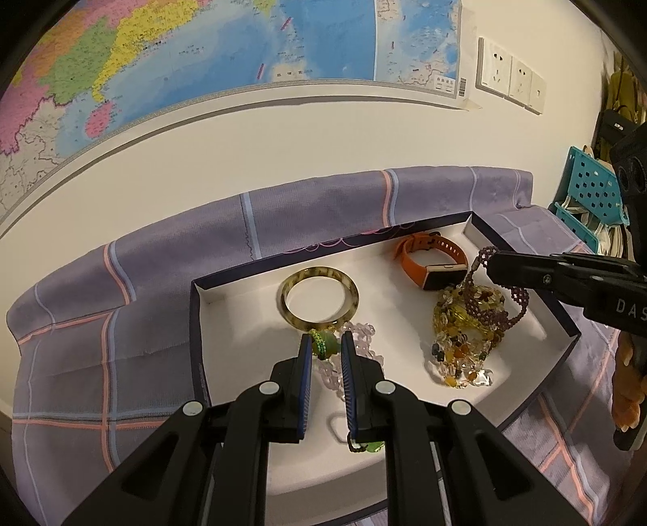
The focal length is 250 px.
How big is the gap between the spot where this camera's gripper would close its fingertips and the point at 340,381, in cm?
4.1

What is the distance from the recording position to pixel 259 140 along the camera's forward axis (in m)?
0.212

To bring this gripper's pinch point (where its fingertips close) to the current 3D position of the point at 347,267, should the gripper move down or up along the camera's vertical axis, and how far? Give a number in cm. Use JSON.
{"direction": "up", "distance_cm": 4.6}

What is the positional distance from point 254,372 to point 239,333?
35 mm

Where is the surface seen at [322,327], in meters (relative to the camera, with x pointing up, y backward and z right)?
(-0.034, -0.178, -0.001)

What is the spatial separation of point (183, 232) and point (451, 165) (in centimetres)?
37.1

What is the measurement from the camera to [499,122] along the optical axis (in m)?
0.275

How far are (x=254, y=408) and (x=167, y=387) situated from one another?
0.425 feet

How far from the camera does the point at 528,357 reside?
0.154m

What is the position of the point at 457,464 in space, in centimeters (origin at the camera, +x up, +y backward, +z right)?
(-5.2, -4.8, 3.8)

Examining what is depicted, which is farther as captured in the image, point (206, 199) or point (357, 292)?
point (206, 199)

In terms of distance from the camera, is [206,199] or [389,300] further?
[206,199]

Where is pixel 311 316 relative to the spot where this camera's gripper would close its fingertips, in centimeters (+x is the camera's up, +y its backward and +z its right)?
(0.6, -5.8, -0.9)

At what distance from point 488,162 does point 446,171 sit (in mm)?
128

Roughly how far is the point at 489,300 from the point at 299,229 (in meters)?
0.208

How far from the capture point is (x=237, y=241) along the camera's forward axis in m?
0.251

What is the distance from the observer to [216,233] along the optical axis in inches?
9.31

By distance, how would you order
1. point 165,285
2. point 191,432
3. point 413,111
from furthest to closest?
point 413,111 > point 165,285 > point 191,432

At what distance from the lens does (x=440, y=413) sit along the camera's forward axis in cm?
6.9

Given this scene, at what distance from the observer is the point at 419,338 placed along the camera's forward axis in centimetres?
17.6

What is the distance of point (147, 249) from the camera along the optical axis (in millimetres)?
213

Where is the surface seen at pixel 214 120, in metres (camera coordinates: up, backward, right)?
(0.148, -0.180, -0.102)

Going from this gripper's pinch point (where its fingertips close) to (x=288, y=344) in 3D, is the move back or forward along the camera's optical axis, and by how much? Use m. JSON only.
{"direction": "forward", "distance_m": 0.044}

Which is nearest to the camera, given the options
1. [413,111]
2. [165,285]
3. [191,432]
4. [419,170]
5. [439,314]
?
[191,432]

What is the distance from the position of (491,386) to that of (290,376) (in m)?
0.157

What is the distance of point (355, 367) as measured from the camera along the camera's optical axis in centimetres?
9.1
